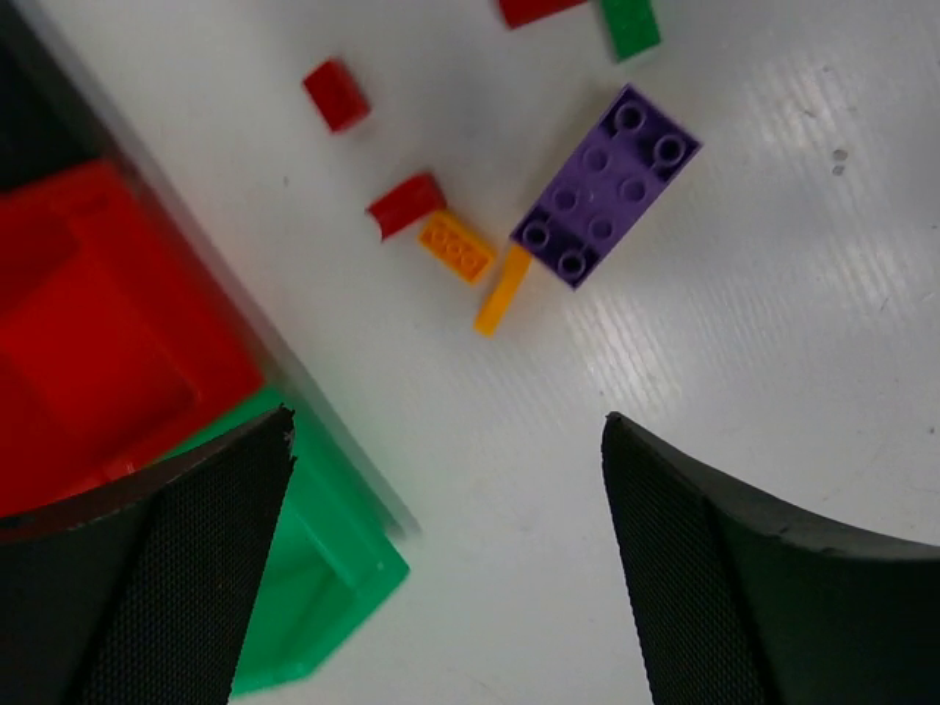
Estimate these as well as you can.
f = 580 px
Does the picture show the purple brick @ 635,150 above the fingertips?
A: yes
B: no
A
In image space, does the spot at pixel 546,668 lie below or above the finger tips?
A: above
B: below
B
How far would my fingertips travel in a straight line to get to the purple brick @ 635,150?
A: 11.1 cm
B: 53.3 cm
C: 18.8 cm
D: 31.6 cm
A
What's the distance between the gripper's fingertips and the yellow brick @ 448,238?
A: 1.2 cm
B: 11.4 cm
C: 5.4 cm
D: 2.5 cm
B
